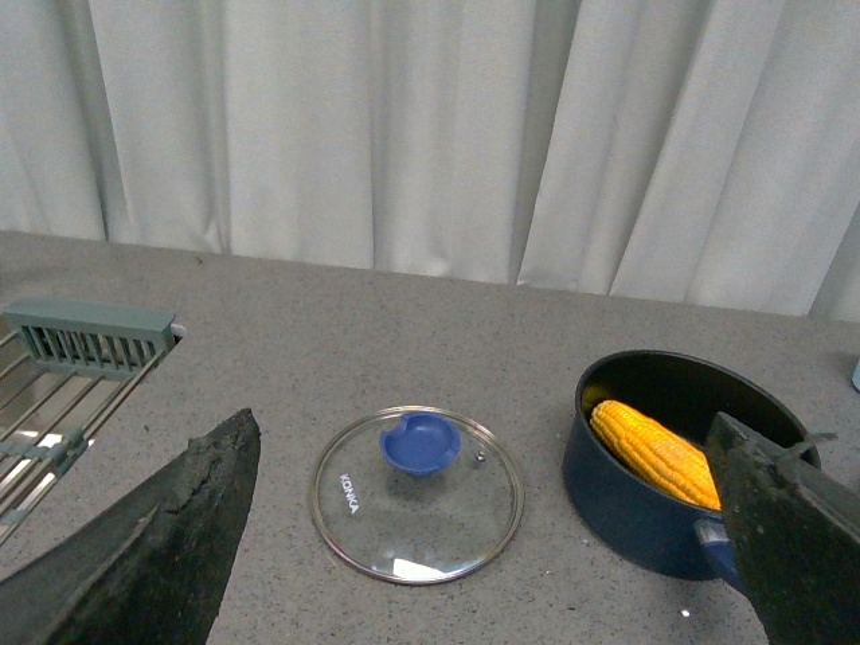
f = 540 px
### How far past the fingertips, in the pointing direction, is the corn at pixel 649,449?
22 centimeters from the fingertips.

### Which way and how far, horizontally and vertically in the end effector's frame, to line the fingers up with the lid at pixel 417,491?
The sideways and vertical offset from the gripper's axis to the lid at pixel 417,491 is 2 centimeters to the left and 26 centimeters down.

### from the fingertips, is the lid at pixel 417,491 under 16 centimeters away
nope

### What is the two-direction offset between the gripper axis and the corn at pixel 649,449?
You'd move 15 centimeters to the right and 21 centimeters down.

